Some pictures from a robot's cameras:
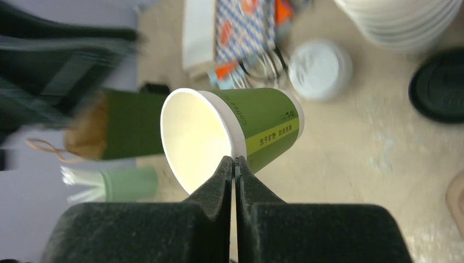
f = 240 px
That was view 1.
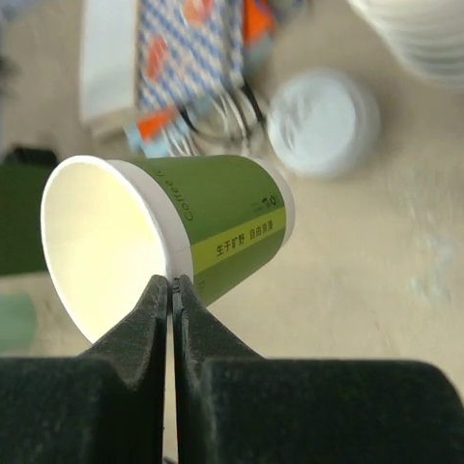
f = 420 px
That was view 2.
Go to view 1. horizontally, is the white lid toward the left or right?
right
